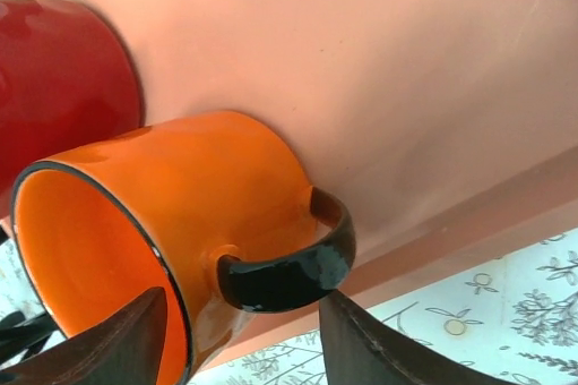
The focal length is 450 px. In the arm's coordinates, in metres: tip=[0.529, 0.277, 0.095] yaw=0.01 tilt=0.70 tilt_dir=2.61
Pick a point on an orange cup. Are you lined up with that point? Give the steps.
Orange cup: at (199, 207)
Going straight down, the gripper lands at: (242, 298)
Gap right in the picture ≈ -0.009 m
Gap up in the picture ≈ 0.035 m
Picture right, in the arm's axes = (cos(yaw), sin(yaw)) = (cos(0.01), sin(0.01)) = (1.000, 0.010)
Picture up, in the arm's axes = (-sin(yaw), cos(yaw)) = (-0.010, 1.000)
Move = gap right × picture right + gap up × picture up = -0.009 × (1.000, 0.010) + 0.035 × (-0.010, 1.000) = (-0.009, 0.035) m
Target = tip + move = (0.529, 0.277) + (-0.009, 0.035) = (0.520, 0.312) m
Length of the move = √((-0.009)² + 0.035²) = 0.036 m
Lined up (within 0.02 m)? 0.036 ≥ 0.02, so no
